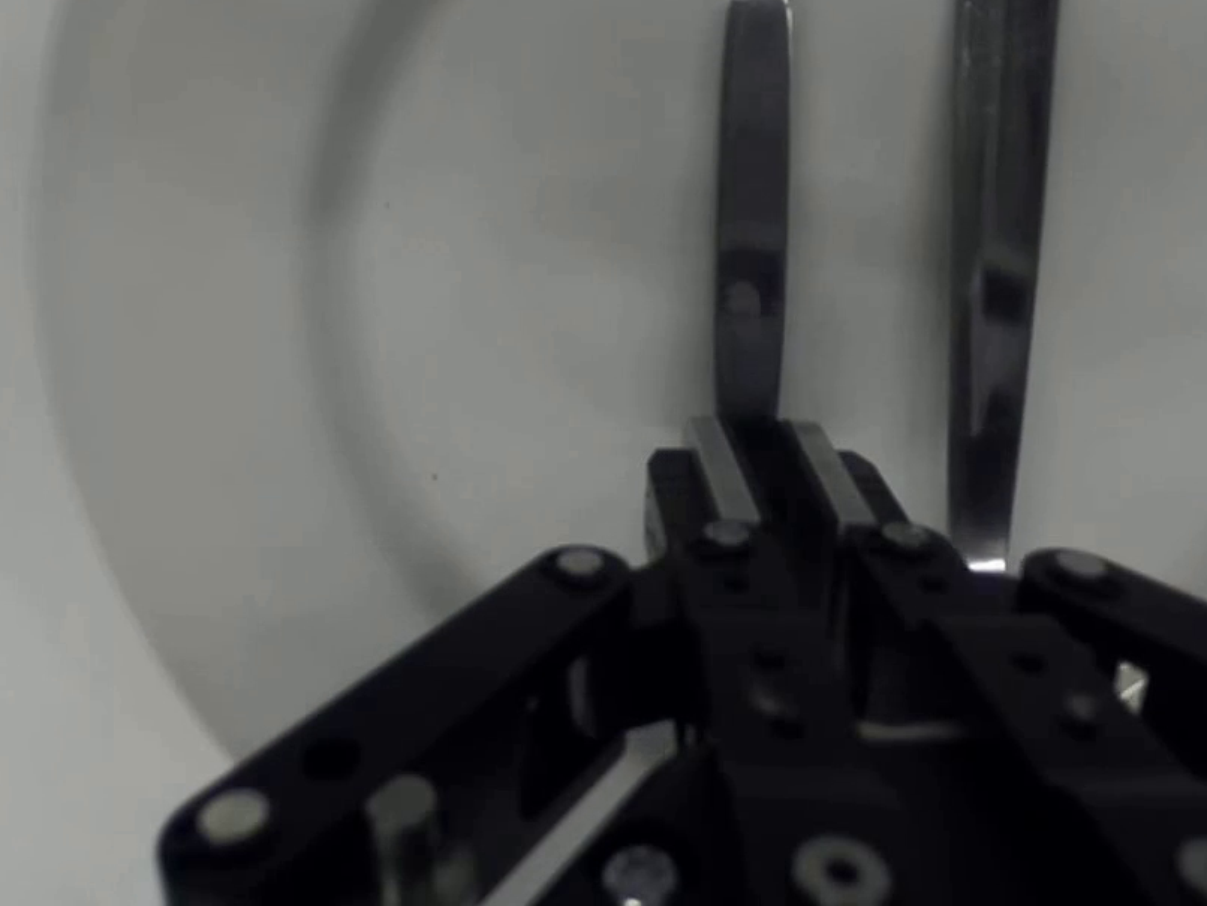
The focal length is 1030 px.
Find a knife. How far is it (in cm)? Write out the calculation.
Pixel: (755, 172)
Edges: (714, 210), (788, 212)
Size in the image = sqrt((788 - 714)^2 + (212 - 210)^2) = 74 px
Actual size: about 1.2 cm
Distance = focal length * actual size / size in the image = 1030 * 1.2 / 74 = 16.7 cm
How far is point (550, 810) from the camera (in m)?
0.113
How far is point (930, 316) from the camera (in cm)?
17.9
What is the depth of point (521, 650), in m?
0.104
